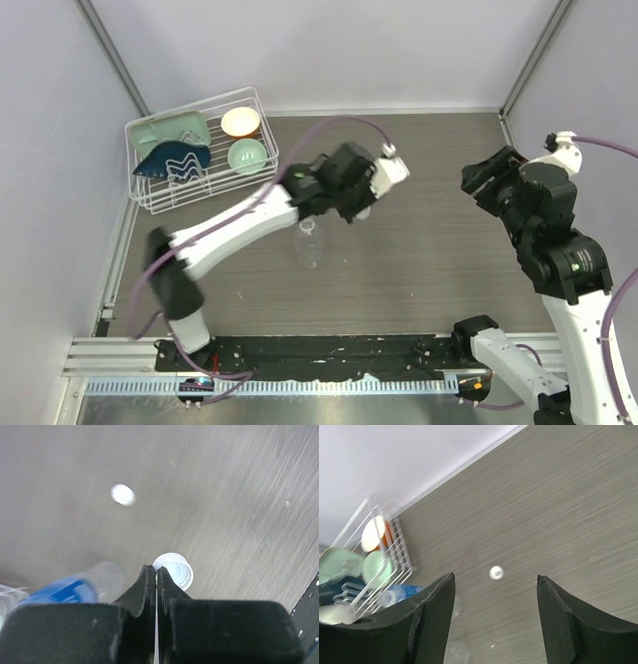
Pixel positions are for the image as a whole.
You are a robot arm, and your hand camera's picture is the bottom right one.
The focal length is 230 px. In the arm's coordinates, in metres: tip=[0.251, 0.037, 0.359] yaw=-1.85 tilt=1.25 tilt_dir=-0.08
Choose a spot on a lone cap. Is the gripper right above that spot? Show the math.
Lone cap: pixel (496, 572)
Going straight down, the gripper lands at: (593, 611)
Error right in the image ≈ -0.209 m
Error up in the image ≈ 0.096 m
Image right, in the arm's axes = (cos(yaw), sin(yaw)) = (cos(-1.85), sin(-1.85)) = (-0.276, -0.961)
Image up, in the arm's axes = (-sin(yaw), cos(yaw)) = (0.961, -0.276)
Move = error right * image right + error up * image up = -0.209 * (-0.276, -0.961) + 0.096 * (0.961, -0.276) = (0.150, 0.174) m
New position = tip + move = (0.251, 0.037) + (0.150, 0.174) = (0.401, 0.211) m
Length of the move = sqrt(0.150^2 + 0.174^2) = 0.230 m
Lined up (within 0.02 m)? 0.230 >= 0.02, so no
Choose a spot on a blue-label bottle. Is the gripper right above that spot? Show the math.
Blue-label bottle: pixel (397, 596)
Going straight down, the gripper lands at: (593, 611)
Error right in the image ≈ -0.319 m
Error up in the image ≈ 0.026 m
Image right, in the arm's axes = (cos(yaw), sin(yaw)) = (cos(-1.85), sin(-1.85)) = (-0.276, -0.961)
Image up, in the arm's axes = (-sin(yaw), cos(yaw)) = (0.961, -0.276)
Move = error right * image right + error up * image up = -0.319 * (-0.276, -0.961) + 0.026 * (0.961, -0.276) = (0.113, 0.299) m
New position = tip + move = (0.251, 0.037) + (0.113, 0.299) = (0.364, 0.336) m
Length of the move = sqrt(0.113^2 + 0.299^2) = 0.320 m
Lined up (within 0.02 m)? 0.320 >= 0.02, so no
